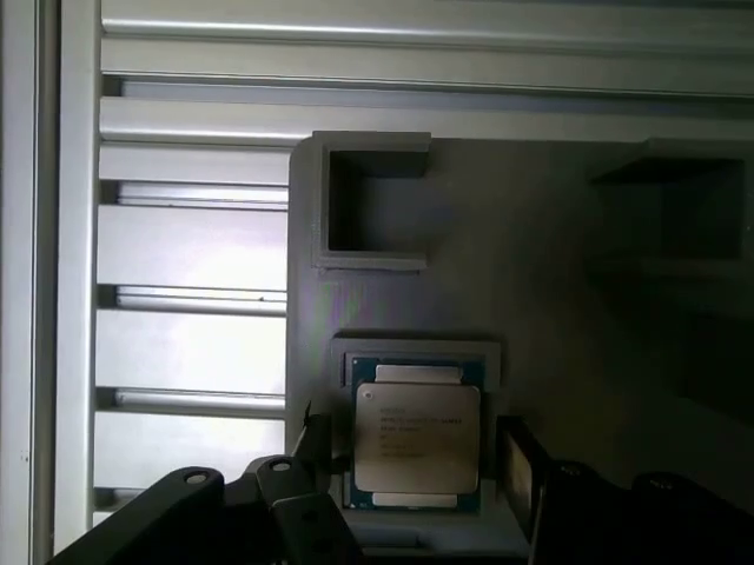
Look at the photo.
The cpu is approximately 0.04 m in width.
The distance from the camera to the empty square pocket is 0.17 m.
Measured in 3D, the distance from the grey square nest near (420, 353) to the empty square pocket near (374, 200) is 0.06 m.
